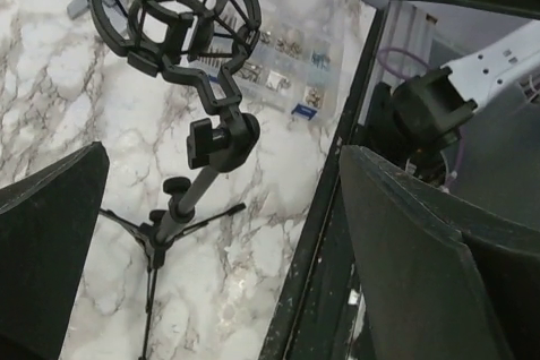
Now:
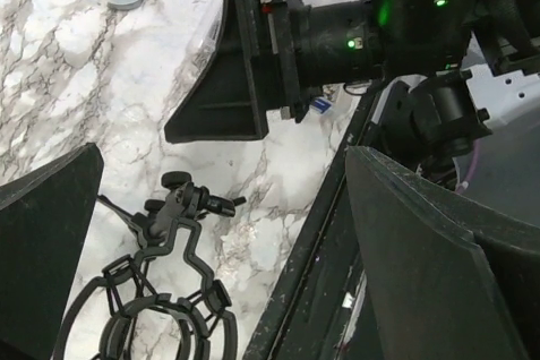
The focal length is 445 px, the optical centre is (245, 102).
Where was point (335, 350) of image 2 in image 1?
[346, 346]
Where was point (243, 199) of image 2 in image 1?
[243, 206]
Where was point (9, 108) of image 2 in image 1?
[9, 145]
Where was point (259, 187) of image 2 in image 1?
[257, 196]
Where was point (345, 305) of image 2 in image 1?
[351, 301]
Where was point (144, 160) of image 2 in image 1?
[143, 182]
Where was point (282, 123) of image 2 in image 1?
[272, 134]
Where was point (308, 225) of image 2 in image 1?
[308, 228]
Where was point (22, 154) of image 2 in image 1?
hidden
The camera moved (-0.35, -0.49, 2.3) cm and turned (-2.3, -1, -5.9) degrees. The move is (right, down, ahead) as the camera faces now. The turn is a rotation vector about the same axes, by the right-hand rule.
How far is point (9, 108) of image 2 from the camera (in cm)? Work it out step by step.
Match in image 1: (9, 145)
Lens distortion: small
Without the rotation = (9, 145) rotated by (2.3, 1, 5.9) degrees = (17, 103)
Shift in x = 17 - 9 = 8 px, too small to triangulate
Depth ≈ 44.0 cm
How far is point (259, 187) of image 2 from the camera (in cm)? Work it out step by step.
Match in image 1: (257, 196)
Lens distortion: small
Without the rotation = (257, 196) rotated by (2.3, 1, 5.9) degrees = (256, 179)
Shift in y = 179 - 187 = -8 px, too small to triangulate
Depth ≈ 50.2 cm
